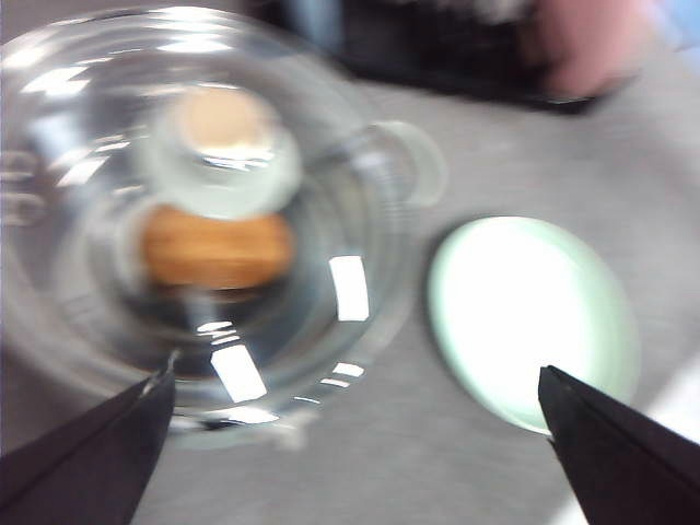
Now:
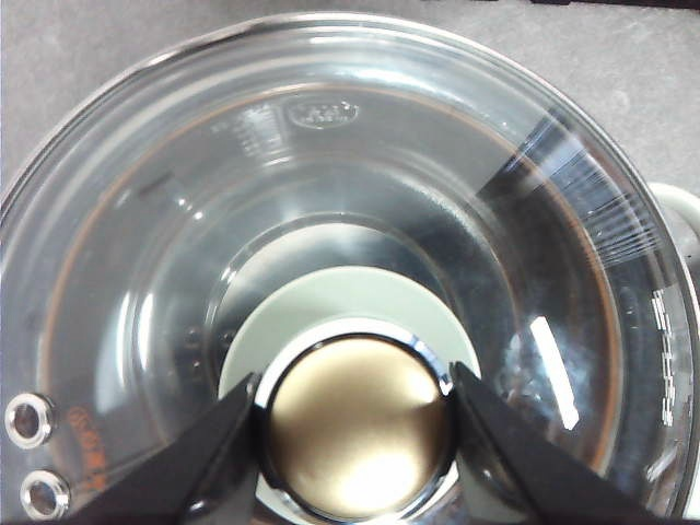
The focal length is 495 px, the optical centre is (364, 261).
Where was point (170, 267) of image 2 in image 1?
[84, 175]
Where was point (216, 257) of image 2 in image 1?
[116, 186]
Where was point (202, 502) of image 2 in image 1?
on the gripper
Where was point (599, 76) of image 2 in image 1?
[380, 118]
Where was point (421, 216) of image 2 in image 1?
hidden
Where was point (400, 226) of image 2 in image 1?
hidden
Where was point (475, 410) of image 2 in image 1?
on the gripper
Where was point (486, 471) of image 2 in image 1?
on the gripper
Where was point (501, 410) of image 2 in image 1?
on the gripper
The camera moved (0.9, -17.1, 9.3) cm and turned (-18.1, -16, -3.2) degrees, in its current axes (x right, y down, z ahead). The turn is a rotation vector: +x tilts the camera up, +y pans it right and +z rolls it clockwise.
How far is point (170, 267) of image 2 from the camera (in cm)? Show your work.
Match in image 1: (84, 175)
Lens distortion: small
Without the rotation = (84, 175) rotated by (18.1, 16, 3.2) degrees = (235, 6)
Shift in y = 6 − 267 = -261 px
Pixels from centre = 6 − 261 = -255 px
Depth = (focal length × move down − pixels from centre × move ahead) ÷ shift = (495 × (-17.1) − (-255) × 9.3) ÷ (-261) = (-8464.5 − (-2371.5)) ÷ (-261) = -6093 ÷ (-261) = 23.3 cm
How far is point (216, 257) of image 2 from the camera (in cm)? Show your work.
Match in image 1: (116, 186)
Lens distortion: small
Without the rotation = (116, 186) rotated by (18.1, 16, 3.2) degrees = (265, 17)
Shift in y = 17 − 257 = -240 px
Pixels from centre = 17 − 261 = -244 px
Depth = (focal length × move down − pixels from centre × move ahead) ÷ shift = (495 × (-17.1) − (-244) × 9.3) ÷ (-240) = (-8464.5 − (-2269.2)) ÷ (-240) = -6195.3 ÷ (-240) = 25.8 cm
